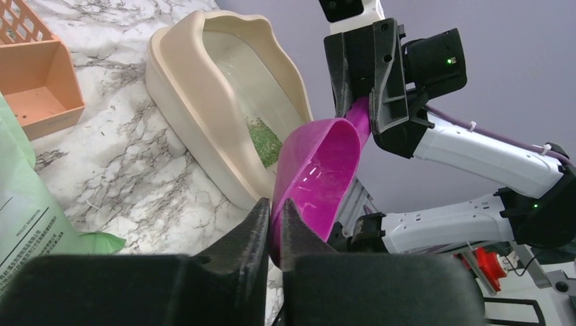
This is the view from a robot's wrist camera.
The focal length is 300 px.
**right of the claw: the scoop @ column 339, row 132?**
Yes

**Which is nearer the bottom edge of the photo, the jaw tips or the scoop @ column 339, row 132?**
The jaw tips

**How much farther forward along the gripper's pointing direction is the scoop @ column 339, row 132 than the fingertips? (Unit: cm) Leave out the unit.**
6.4

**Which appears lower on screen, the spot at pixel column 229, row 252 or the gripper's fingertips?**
The spot at pixel column 229, row 252

